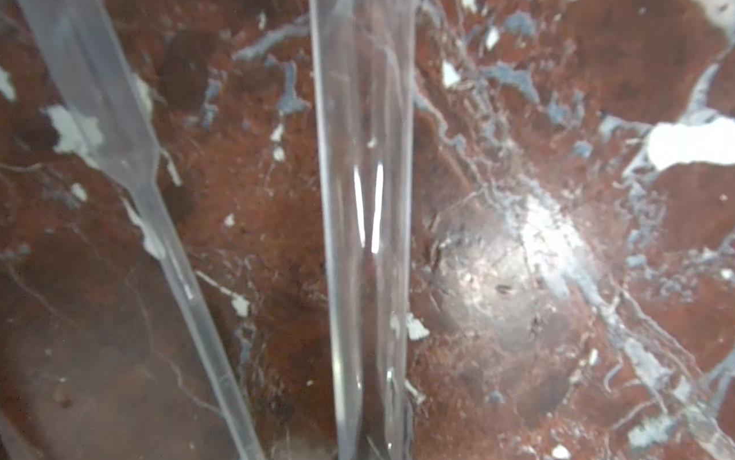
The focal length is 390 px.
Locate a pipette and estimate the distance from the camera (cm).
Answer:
[103,105], 8.1 cm

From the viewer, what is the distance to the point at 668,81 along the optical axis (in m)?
0.082

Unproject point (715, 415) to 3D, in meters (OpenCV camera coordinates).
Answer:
(0.094, 0.047, 0.099)

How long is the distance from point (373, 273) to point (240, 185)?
34 mm

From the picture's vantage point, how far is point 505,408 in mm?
97

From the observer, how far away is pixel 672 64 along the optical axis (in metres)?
0.082

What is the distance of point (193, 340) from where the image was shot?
9.1cm

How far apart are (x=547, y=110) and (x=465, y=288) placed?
4.0 cm

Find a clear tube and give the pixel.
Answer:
[363, 224]

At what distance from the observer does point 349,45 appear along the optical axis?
0.080 m

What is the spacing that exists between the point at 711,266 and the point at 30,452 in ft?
0.577

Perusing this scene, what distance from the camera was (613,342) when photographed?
0.094 meters

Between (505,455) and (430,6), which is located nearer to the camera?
(430,6)

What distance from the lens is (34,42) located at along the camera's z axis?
0.258ft

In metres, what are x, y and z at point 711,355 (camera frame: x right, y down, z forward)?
(0.088, 0.030, 0.095)

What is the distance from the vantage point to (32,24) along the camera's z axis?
78 mm

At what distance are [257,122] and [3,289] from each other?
0.226 ft

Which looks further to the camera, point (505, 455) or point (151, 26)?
point (505, 455)
